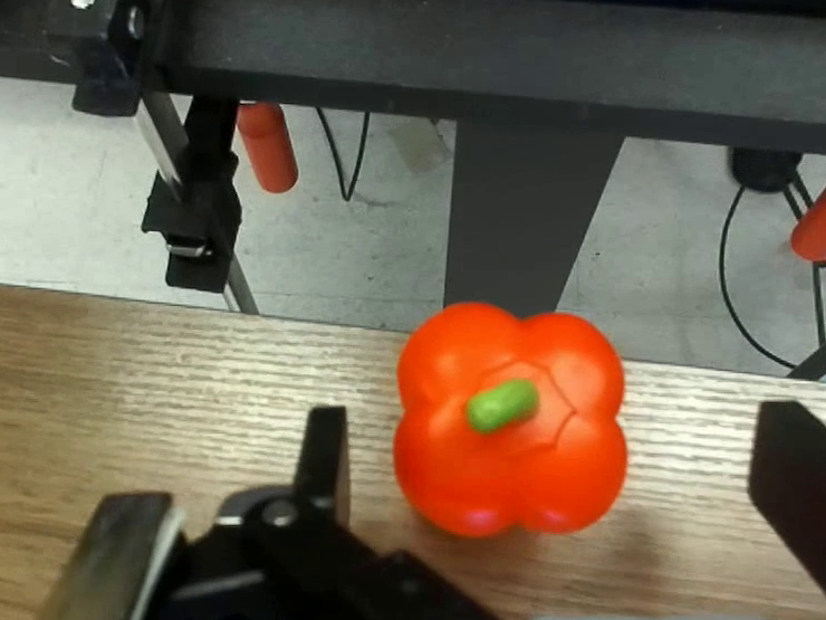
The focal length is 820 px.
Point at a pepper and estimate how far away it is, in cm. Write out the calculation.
Position in the image: (511, 447)
Endpoints: (402, 419), (615, 419)
Span in the image = 615 - 402 = 213 px
Real span ~ 4.1 cm
Distance = focal length * real span / span in the image = 820 * 4.1 / 213 = 15.8 cm
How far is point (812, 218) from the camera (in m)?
0.377
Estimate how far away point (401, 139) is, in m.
1.065
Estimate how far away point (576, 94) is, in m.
0.243
